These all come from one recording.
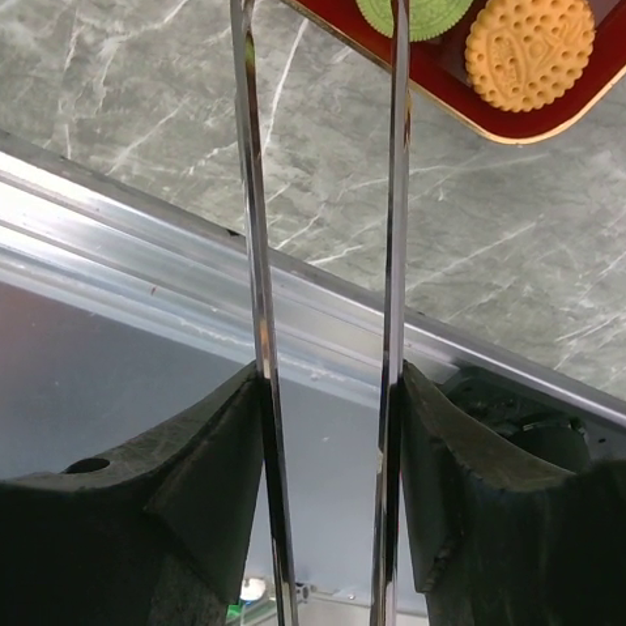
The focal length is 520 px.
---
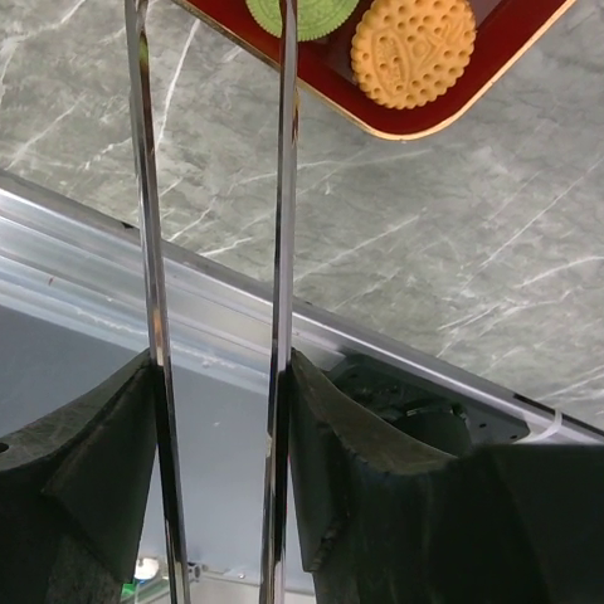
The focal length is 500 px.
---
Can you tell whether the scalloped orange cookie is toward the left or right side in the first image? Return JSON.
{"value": "right"}
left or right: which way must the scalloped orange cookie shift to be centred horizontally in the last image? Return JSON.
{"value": "left"}
